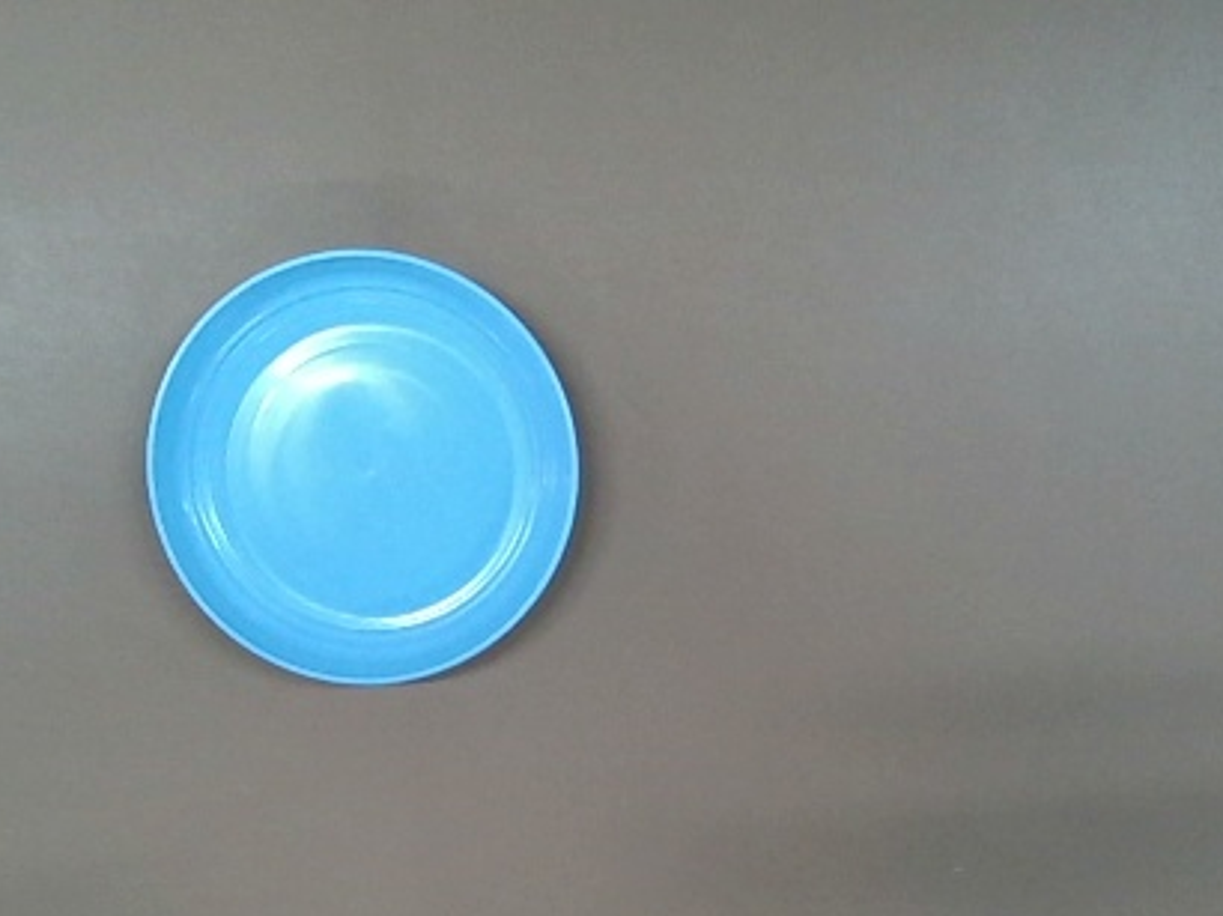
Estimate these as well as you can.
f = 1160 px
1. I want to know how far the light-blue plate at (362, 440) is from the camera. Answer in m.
approximately 0.546 metres
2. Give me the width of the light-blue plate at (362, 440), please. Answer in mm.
approximately 200 millimetres
